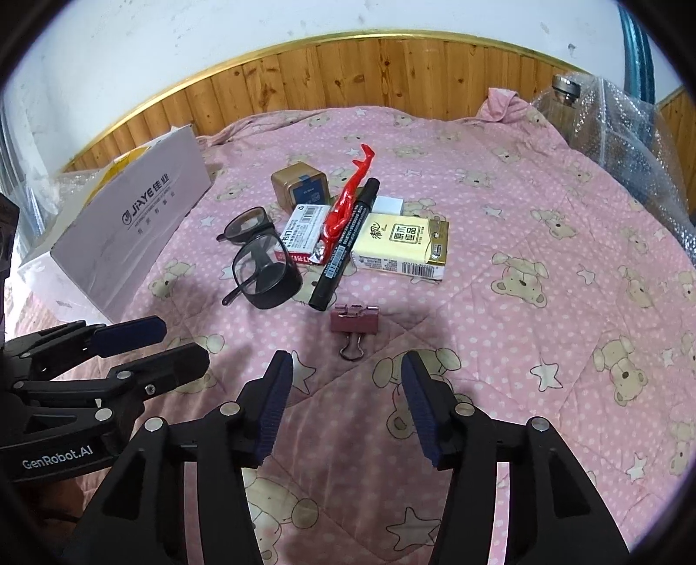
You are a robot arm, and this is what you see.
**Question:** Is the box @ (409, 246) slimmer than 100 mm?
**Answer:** Yes

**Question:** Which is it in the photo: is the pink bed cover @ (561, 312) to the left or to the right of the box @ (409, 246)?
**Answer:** Right

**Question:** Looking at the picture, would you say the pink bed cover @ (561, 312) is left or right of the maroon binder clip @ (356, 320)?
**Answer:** Right

